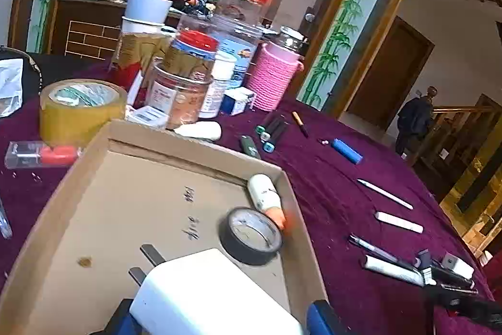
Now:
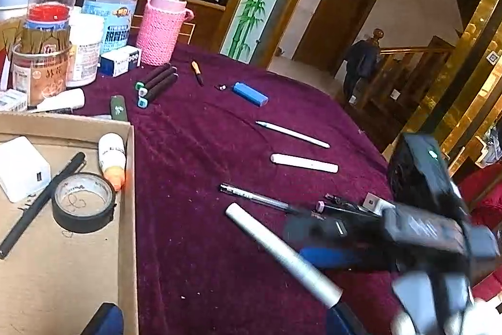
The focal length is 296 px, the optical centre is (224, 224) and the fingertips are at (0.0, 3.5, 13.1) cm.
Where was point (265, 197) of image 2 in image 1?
[381, 251]
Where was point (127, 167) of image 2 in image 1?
[287, 209]
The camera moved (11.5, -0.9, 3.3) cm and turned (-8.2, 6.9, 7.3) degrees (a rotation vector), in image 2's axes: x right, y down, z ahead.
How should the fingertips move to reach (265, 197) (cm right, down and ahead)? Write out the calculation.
Same point in image 1: (381, 251)
Lens distortion: too large to triangulate
Depth ≈ 33.4 cm
Right of the camera = (x − centre x) × depth ÷ focal length = (265 − 224) × 33.4 ÷ 296 = 4.6 cm
Down from the camera = (y − centre y) × depth ÷ focal length = (197 − 224) × 33.4 ÷ 296 = -3.0 cm
From the fingertips = (right, down, depth) − fingertips = (4.6, -3.0, 33.4) − (0.0, 3.5, 13.1) = (4.6, -6.5, 20.3) cm
Between the fingers? no
